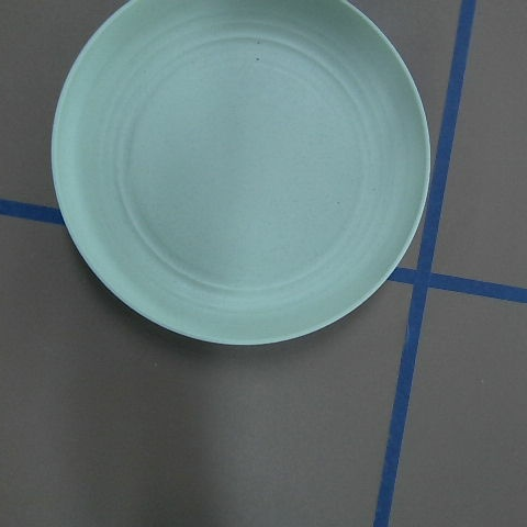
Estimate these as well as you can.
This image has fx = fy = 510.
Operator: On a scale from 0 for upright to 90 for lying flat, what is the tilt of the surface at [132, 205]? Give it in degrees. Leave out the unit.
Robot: 80
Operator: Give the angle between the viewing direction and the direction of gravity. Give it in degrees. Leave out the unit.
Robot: 1
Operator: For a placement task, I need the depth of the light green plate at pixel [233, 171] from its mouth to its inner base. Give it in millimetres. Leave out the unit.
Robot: 17
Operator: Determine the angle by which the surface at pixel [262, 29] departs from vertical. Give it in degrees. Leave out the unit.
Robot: 79
